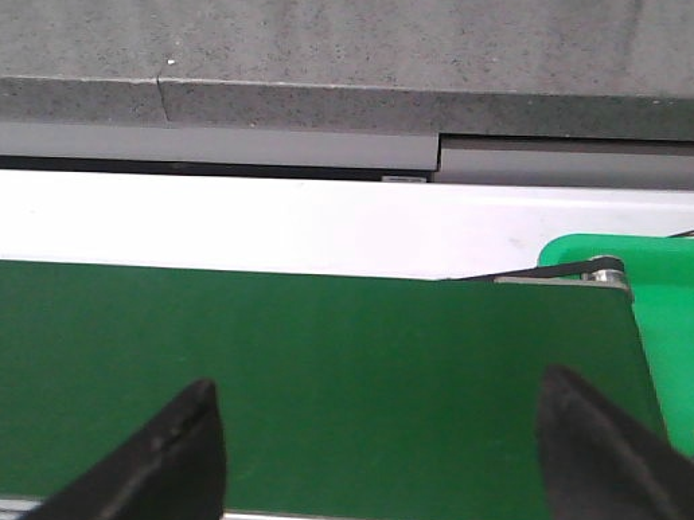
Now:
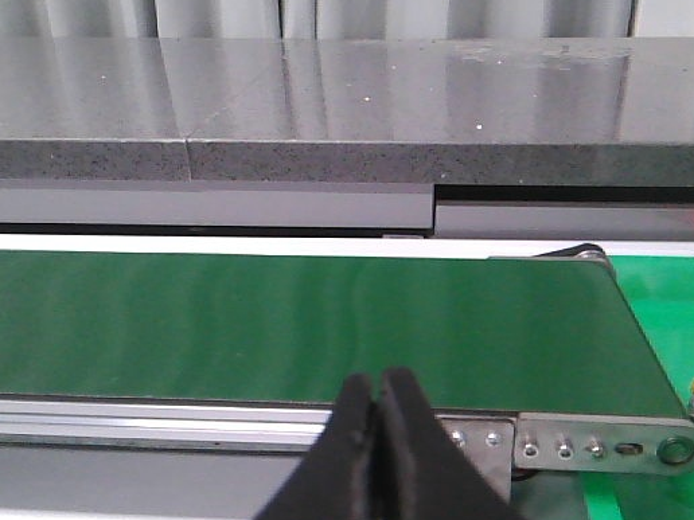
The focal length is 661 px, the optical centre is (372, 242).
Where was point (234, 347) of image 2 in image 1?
[225, 423]
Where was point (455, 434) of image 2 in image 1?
out of view
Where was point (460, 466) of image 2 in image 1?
on the gripper
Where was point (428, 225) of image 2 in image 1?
[432, 166]
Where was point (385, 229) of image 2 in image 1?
[384, 170]
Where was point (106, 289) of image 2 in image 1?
[84, 324]
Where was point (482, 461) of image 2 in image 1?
out of view
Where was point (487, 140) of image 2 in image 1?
[503, 86]
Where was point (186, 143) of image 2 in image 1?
[157, 83]
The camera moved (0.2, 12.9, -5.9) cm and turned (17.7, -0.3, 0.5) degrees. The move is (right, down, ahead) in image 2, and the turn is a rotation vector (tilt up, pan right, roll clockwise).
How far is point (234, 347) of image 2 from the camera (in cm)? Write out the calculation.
Same point in image 1: (225, 423)
Lens distortion: small
Corrected for the turn = (225, 423) rotated by (-17.7, 0.3, -0.5) degrees = (210, 673)
Disparity in y = 673 - 347 = 326 px
Pixels from centre = 673 - 242 = 431 px
Depth = (focal length * move down - pixels from centre * move ahead) / disparity = (661 * 12.9 - 431 * (-5.9)) / 326 = (8526.9 - (-2542.9)) / 326 = 11069.8 / 326 = 34.0 cm
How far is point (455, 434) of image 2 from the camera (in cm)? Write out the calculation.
Same point in image 1: out of view, so can't triangulate
Estimated depth ≈ 29.5 cm
